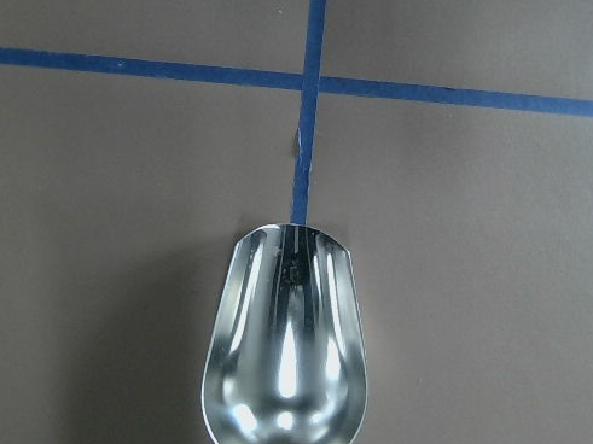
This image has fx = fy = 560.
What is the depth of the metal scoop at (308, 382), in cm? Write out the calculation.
Actual size ~ 9.8 cm
Endpoints: (206, 364), (366, 393)
Apparent size = sqrt((366 - 206)**2 + (393 - 364)**2) = 163 px
Depth = focal length * actual size / apparent size = 560 * 9.8 / 163 = 33.7 cm
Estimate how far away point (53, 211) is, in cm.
35.2
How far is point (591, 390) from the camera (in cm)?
37.2
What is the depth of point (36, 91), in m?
0.345
